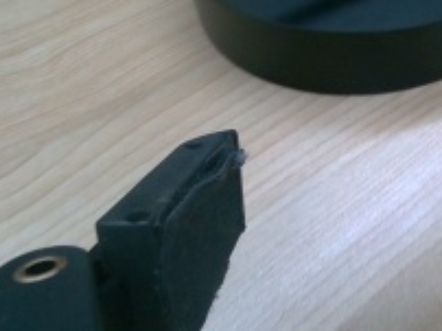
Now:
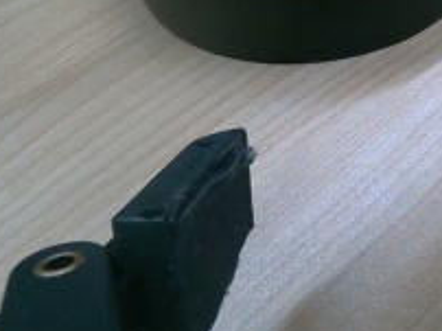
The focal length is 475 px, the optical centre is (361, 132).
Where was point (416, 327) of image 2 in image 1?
out of view
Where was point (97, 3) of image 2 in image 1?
[161, 30]
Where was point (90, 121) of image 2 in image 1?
[155, 137]
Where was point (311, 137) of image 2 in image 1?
[356, 162]
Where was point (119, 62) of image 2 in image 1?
[181, 84]
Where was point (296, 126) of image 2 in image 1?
[342, 152]
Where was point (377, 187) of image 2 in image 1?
[415, 212]
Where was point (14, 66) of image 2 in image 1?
[86, 83]
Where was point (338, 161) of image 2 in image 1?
[380, 186]
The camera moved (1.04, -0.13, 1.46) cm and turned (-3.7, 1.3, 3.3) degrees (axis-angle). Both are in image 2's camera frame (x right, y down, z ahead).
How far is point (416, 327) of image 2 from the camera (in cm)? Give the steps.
In image 1: out of view, so can't triangulate
Depth ≈ 11.4 cm
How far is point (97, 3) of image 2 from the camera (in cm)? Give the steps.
In image 1: (161, 30)
Lens distortion: small
Corrected for the turn = (161, 30) rotated by (3.7, -1.3, -3.3) degrees = (138, 9)
Shift in x = 138 − 97 = 41 px
Pixels from centre = 138 − 361 = -223 px
Depth = (focal length × move right − pixels from centre × move ahead) ÷ shift = (475 × 1.04 − (-223) × 1.46) ÷ 41 = (494 − (-325.58)) ÷ 41 = 819.58 ÷ 41 = 20.0 cm
